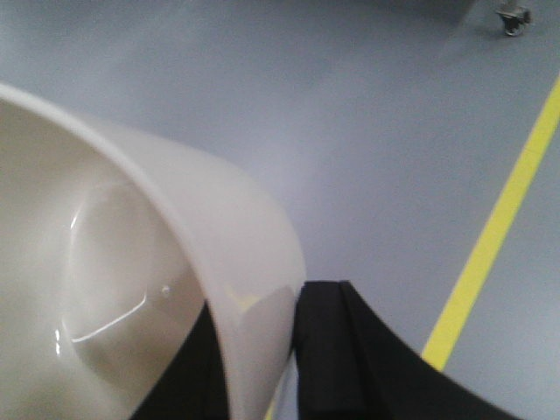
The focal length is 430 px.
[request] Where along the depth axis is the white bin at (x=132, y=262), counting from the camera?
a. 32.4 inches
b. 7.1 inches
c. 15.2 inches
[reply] b
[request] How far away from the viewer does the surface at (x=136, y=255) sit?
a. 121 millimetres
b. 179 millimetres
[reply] b
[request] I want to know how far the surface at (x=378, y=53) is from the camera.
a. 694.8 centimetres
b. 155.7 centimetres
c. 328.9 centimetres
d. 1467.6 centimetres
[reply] b
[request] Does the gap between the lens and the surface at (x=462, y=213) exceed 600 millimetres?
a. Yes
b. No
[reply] a
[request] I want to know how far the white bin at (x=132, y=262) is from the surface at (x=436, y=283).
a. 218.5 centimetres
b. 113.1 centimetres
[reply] b
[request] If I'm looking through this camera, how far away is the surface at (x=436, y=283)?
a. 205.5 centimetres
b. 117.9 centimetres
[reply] b
